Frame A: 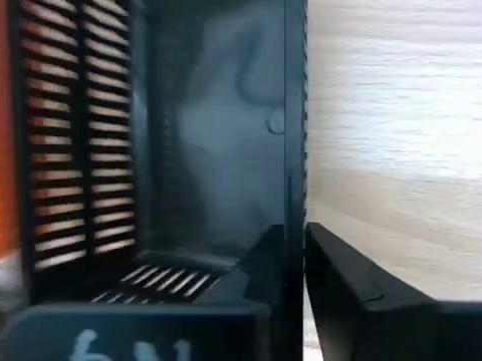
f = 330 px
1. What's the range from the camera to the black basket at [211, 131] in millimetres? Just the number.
162
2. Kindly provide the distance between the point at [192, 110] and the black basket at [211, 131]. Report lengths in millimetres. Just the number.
15
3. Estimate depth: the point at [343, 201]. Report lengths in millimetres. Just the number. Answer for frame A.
146
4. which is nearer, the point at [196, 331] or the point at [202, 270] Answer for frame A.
point at [196, 331]
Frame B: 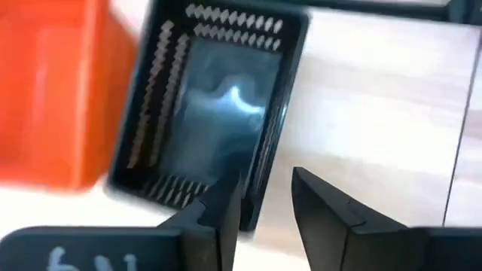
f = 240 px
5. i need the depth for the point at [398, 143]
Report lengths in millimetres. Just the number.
207
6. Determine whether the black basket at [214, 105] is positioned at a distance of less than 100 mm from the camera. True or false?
False
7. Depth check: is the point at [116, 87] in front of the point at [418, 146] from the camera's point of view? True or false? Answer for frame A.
False
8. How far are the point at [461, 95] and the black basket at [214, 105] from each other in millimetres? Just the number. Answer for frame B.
210
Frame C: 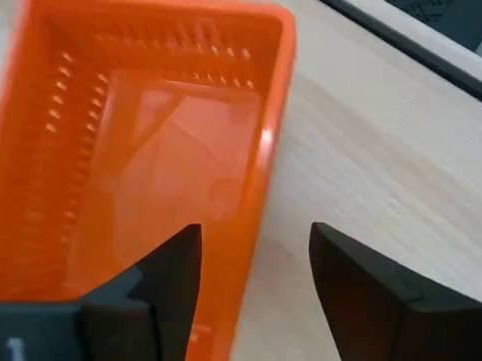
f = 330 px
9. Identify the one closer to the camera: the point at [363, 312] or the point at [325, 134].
point at [363, 312]
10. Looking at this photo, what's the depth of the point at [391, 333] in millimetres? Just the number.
63
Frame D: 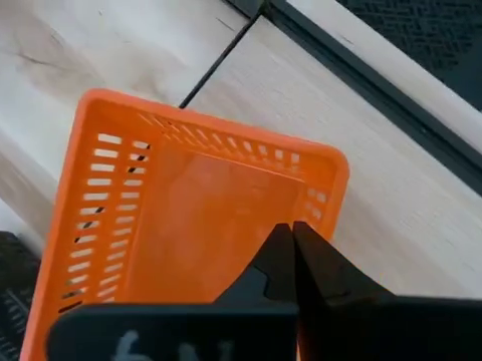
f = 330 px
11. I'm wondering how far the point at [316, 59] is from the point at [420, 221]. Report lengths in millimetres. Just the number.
99
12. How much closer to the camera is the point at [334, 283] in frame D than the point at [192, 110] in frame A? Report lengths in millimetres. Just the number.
99
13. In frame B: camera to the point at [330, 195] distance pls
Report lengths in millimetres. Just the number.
76
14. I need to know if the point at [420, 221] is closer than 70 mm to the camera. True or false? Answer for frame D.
False
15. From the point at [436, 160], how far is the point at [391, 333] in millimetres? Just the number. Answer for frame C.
138
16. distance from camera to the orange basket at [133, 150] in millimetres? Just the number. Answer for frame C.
174
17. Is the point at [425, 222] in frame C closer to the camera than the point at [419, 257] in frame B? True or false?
False
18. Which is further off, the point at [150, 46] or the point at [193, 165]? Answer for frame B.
point at [193, 165]
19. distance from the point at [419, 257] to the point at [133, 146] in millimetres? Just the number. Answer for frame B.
189
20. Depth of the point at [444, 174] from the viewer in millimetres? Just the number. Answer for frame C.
173
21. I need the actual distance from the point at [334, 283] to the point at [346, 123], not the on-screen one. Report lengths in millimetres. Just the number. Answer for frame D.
120
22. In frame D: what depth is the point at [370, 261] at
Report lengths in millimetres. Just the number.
167
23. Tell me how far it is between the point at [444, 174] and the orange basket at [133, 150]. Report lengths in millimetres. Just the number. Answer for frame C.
164
